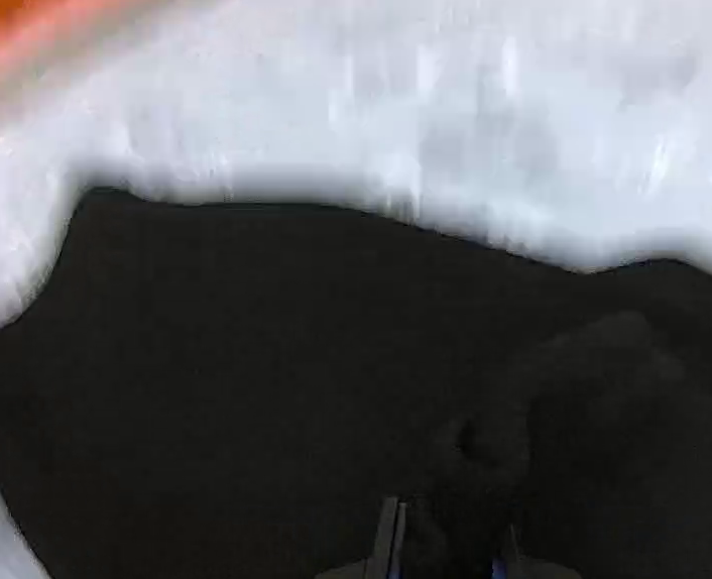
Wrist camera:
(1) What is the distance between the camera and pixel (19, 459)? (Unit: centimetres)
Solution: 23.4 cm
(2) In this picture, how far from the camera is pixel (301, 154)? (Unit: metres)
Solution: 0.399 m
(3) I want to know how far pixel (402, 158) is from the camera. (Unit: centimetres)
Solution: 36.5 cm
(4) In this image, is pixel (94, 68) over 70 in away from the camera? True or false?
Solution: False
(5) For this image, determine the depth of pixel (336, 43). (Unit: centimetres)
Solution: 56.9 cm
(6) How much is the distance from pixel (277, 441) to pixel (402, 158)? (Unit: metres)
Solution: 0.211 m
